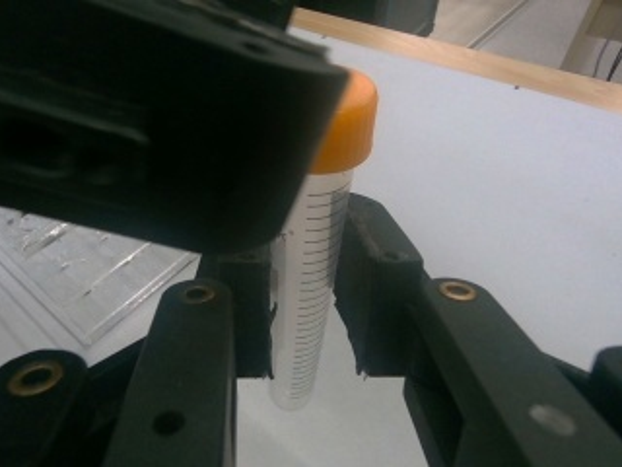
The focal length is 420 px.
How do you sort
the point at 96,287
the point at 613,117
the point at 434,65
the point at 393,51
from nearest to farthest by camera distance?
the point at 96,287, the point at 613,117, the point at 434,65, the point at 393,51

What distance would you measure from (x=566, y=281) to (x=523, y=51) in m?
2.150

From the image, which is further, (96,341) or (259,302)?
(96,341)

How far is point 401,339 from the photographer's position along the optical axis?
8.1cm

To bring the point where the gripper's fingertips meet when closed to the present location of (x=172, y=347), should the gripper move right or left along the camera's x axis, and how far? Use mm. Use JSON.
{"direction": "left", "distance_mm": 17}

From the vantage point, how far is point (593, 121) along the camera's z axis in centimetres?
34.6

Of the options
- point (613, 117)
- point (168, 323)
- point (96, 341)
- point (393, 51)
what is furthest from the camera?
point (393, 51)

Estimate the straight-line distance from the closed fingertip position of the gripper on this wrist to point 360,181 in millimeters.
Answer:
188

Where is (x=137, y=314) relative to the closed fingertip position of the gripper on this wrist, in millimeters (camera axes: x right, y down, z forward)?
(-90, 36, 102)

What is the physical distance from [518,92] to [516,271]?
20.5 centimetres

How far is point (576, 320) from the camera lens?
0.729ft

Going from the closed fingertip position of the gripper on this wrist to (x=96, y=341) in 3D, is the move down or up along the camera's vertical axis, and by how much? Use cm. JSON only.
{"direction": "down", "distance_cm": 4.8}

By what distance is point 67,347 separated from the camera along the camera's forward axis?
199mm

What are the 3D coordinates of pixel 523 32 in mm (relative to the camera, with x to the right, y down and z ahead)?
(1042, -993, 2178)

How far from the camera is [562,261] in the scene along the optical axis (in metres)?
0.248

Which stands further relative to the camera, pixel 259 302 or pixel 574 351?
pixel 574 351

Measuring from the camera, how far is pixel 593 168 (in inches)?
12.11

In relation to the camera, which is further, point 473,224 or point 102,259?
point 473,224

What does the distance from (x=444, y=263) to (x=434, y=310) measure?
0.185 meters

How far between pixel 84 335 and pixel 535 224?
10.37 inches

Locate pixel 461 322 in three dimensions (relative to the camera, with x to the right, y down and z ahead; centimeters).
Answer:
(2.2, 1.3, 6.6)

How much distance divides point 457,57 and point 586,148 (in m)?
0.197

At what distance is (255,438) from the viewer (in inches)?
6.92

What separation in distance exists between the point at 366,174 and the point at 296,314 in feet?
0.706

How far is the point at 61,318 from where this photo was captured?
0.687ft

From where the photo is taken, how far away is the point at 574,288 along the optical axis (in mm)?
235

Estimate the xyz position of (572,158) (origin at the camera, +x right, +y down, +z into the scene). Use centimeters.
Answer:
(18.3, -5.3, 31.4)
